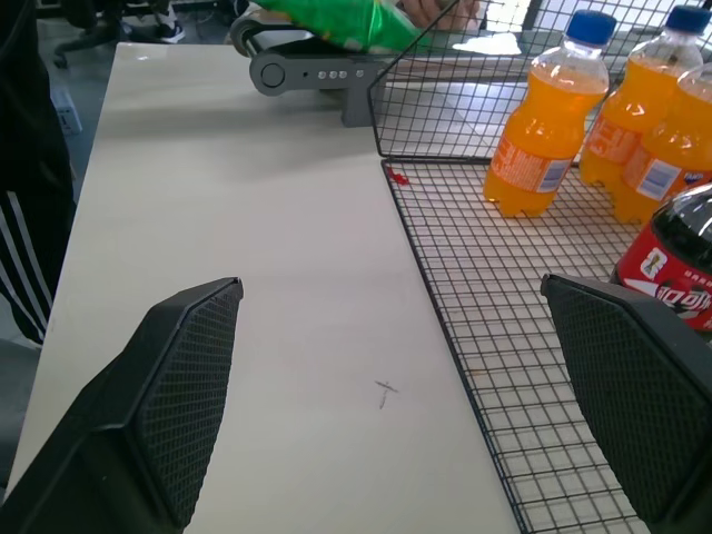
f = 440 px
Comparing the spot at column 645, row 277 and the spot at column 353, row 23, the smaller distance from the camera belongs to the spot at column 645, row 277.
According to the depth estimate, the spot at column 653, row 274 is 22.9 cm from the camera.
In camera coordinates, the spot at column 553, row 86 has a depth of 31.4 cm.
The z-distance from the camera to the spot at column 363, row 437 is 23.7 cm.
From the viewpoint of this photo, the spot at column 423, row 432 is 24.3 cm away.
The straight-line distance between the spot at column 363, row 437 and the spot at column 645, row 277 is 17.4 cm.
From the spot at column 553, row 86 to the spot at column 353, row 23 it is 19.6 cm.
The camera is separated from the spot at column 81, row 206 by 34.1 cm.
